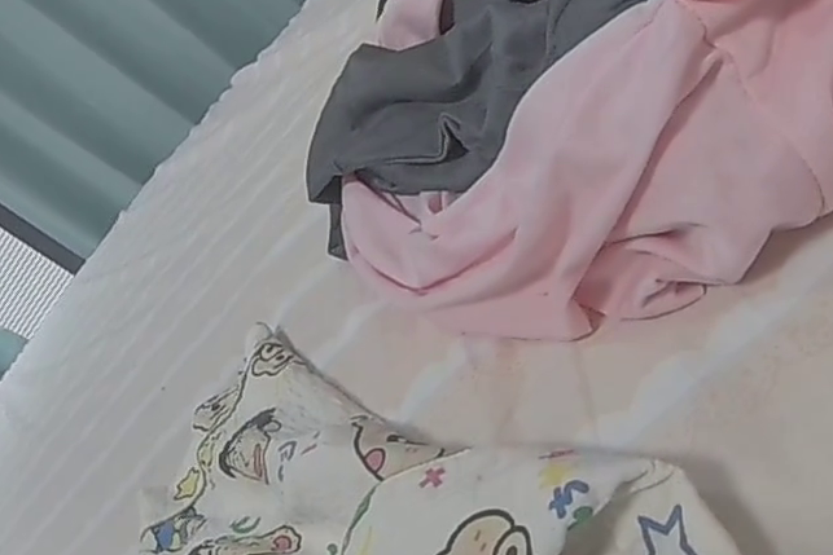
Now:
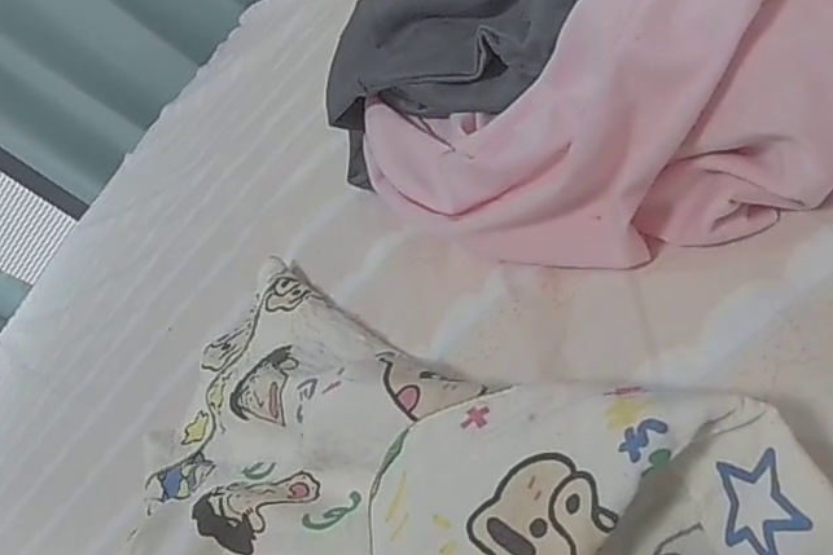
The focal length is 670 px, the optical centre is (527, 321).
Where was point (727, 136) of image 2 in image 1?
[650, 223]
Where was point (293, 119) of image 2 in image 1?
[278, 187]
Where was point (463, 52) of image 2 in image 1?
[428, 136]
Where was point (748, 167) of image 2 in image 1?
[672, 249]
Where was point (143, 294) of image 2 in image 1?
[136, 352]
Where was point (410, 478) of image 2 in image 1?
[375, 531]
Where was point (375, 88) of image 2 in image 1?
[350, 168]
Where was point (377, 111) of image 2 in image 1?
[353, 189]
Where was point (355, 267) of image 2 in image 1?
[334, 334]
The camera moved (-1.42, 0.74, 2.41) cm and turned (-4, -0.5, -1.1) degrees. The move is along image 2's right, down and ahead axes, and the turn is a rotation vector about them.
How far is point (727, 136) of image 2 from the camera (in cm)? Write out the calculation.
In image 1: (650, 223)
Lens distortion: too large to triangulate
Estimated depth ≈ 17.8 cm
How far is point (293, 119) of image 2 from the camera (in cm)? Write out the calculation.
In image 1: (278, 187)
Lens distortion: too large to triangulate
Estimated depth ≈ 51.0 cm
